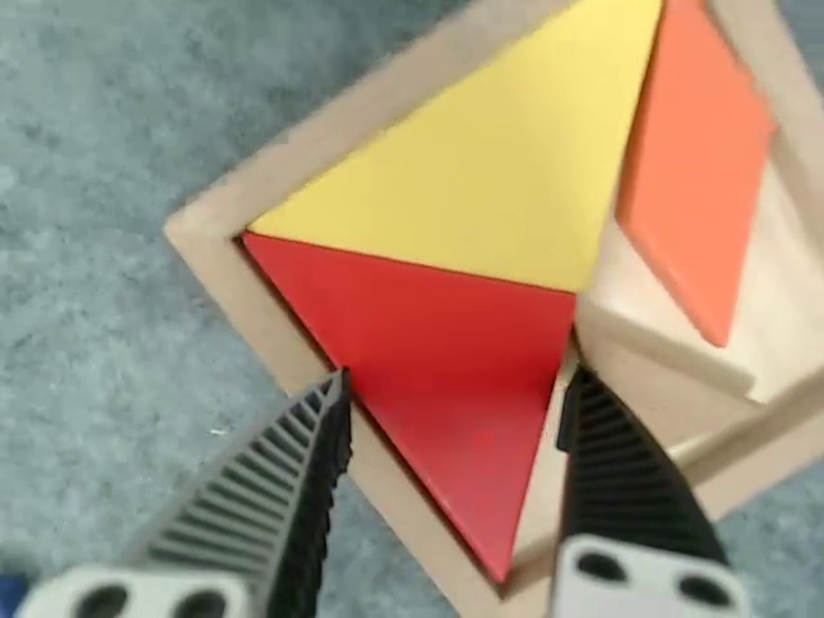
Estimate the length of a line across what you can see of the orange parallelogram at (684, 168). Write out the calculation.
Real size ≈ 2.7 cm
Opposite edges: (626, 156), (760, 184)
Apparent size = √((760 − 626)² + (184 − 156)²) = 137 px
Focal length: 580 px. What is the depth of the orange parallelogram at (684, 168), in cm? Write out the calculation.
Distance from the camera = focal length × real size ÷ apparent size = 580 × 2.7 ÷ 137 = 11.4 cm
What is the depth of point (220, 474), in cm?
9.3
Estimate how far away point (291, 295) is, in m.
0.12
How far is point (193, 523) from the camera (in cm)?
8.4
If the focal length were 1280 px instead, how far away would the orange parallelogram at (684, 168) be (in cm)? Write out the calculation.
Distance from the camera = focal length × real size ÷ apparent size = 1280 × 2.7 ÷ 137 = 25.2 cm
